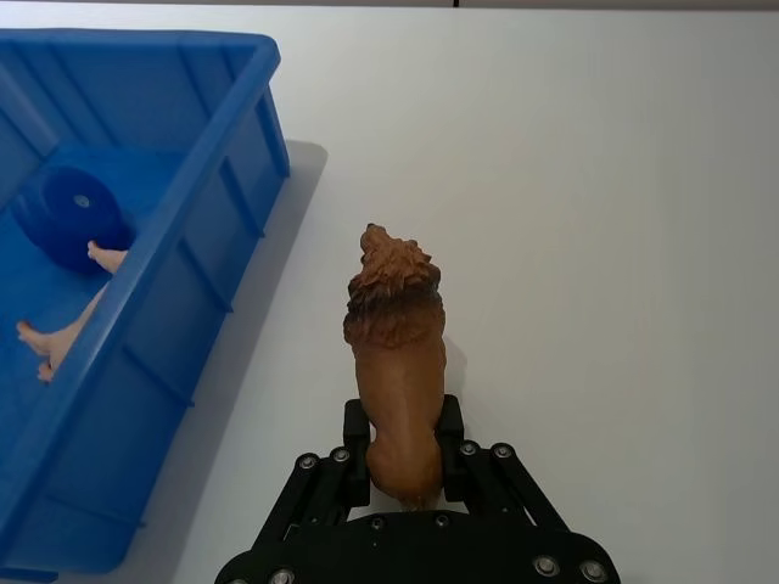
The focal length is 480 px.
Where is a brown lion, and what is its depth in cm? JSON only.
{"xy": [396, 353], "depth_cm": 16.1}
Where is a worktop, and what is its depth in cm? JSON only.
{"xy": [609, 183], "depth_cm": 26.1}
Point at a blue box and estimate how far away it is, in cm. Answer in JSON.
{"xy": [184, 280], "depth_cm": 18.4}
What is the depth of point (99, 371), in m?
0.138
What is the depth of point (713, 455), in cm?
17.8
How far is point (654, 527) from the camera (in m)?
0.166
